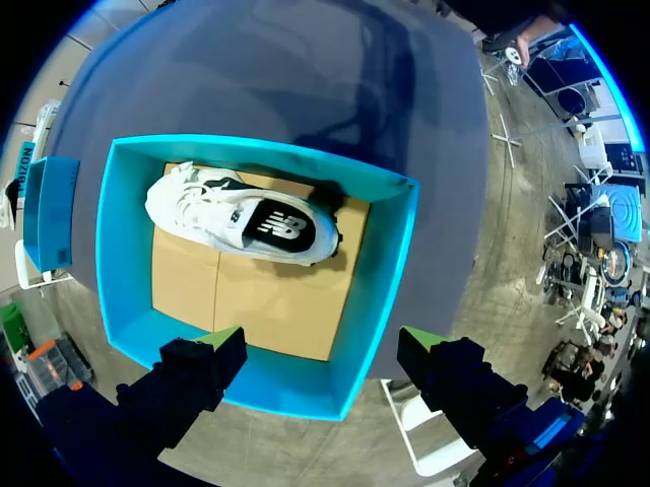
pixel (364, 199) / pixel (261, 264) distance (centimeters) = 18.1
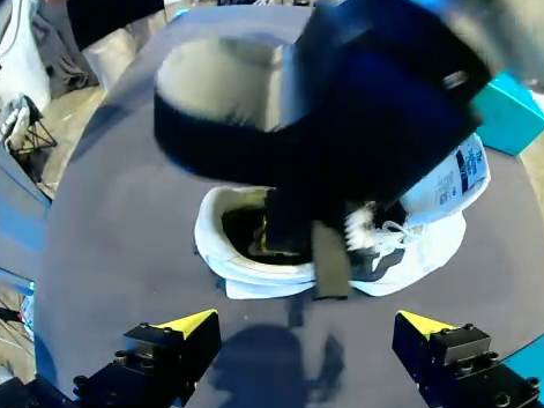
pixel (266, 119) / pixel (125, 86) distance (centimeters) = 52.8
